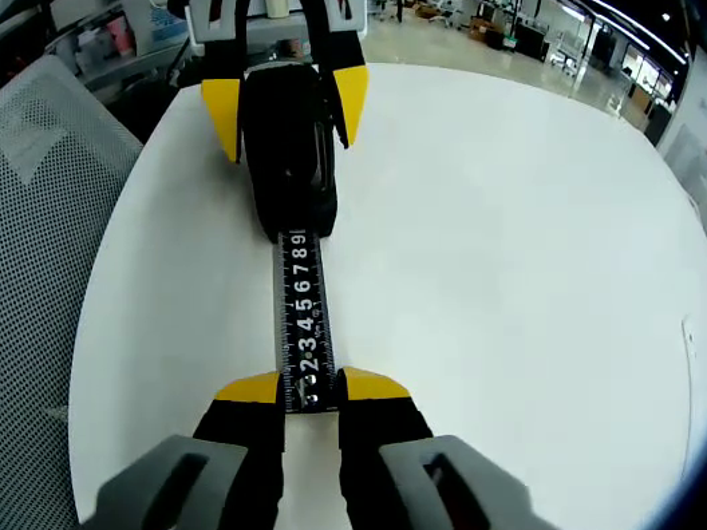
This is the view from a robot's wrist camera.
1. Does the width of the tape measure exceed 52 millimeters?
no
2. How far away does the tape measure sit from the point where this was shot?
~118 millimeters
